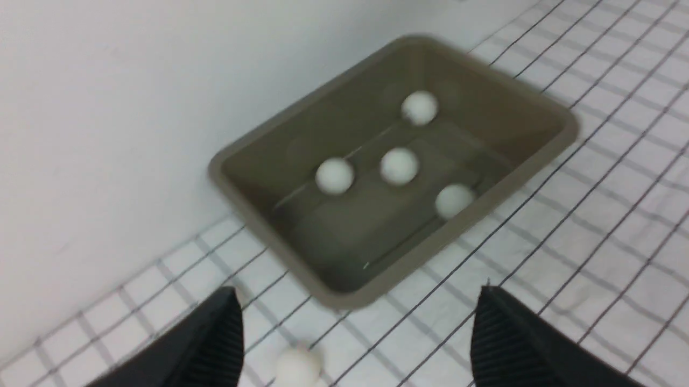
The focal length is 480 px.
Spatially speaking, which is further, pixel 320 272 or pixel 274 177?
pixel 274 177

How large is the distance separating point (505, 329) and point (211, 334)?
58 mm

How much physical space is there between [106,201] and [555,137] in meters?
0.415

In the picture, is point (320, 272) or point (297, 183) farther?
point (297, 183)

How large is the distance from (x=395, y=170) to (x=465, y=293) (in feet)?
0.432

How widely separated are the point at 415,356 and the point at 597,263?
173 millimetres

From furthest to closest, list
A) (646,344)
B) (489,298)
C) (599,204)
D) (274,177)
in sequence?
(274,177), (599,204), (646,344), (489,298)

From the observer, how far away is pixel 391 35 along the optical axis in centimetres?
53.1

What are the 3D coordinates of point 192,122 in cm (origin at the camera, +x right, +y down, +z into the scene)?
(-14.7, -7.4, 46.7)

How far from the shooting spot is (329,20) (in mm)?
466

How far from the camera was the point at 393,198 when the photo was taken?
0.469m

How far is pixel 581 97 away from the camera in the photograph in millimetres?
497

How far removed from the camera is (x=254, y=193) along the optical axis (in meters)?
0.483

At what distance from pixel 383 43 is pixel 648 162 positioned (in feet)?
0.940

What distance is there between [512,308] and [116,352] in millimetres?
425

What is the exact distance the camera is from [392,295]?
1.386ft

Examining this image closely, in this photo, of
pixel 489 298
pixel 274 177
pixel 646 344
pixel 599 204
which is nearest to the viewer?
pixel 489 298

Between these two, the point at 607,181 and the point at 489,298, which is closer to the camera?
the point at 489,298

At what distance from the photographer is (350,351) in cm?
40.6

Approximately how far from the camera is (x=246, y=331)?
42.6 cm

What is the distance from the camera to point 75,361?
0.436 meters

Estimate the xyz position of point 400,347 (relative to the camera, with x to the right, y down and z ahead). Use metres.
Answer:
(0.045, 0.123, 0.402)

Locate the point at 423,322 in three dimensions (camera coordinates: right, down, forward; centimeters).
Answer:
(6.5, 10.4, 40.9)
